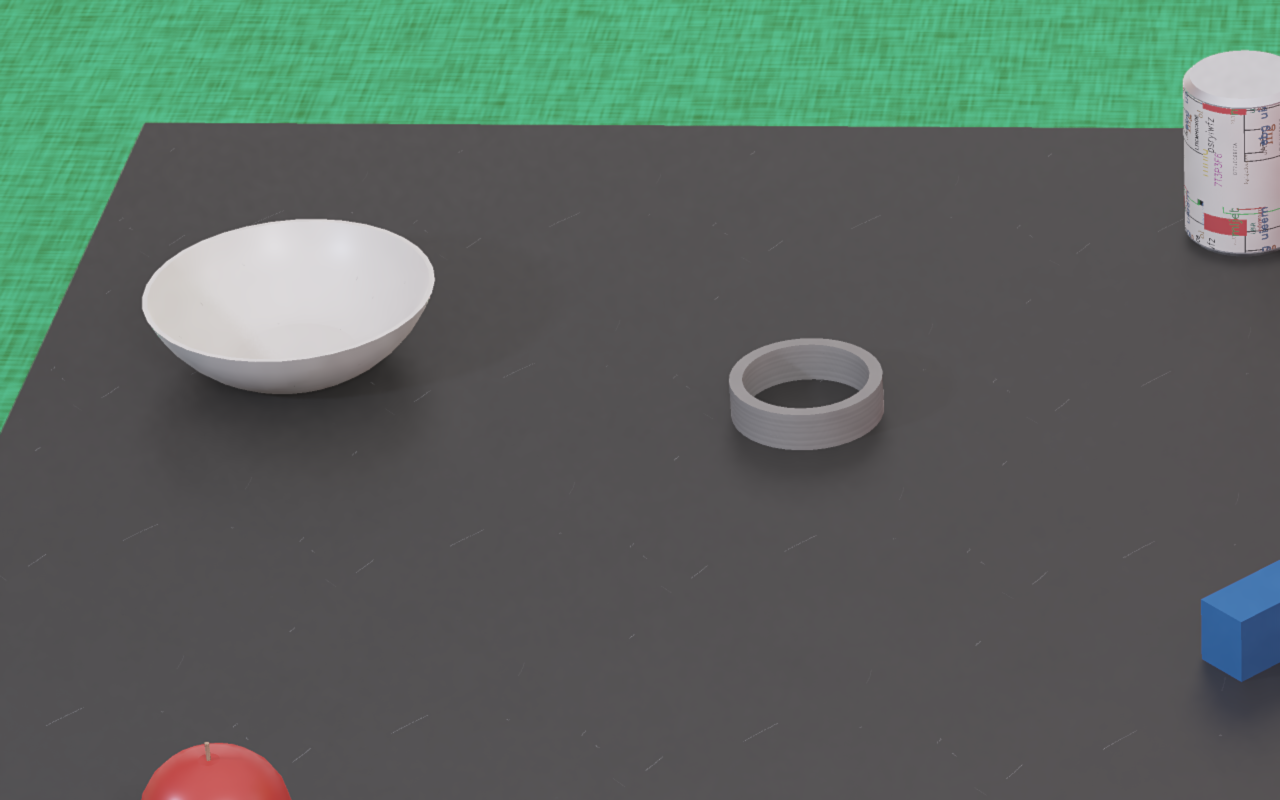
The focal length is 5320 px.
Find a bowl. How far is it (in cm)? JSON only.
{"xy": [289, 303], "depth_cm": 331.7}
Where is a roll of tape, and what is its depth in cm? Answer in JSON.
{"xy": [806, 421], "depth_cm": 313.2}
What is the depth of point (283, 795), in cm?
276.9
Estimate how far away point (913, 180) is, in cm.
342.7
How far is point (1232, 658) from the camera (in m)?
2.897
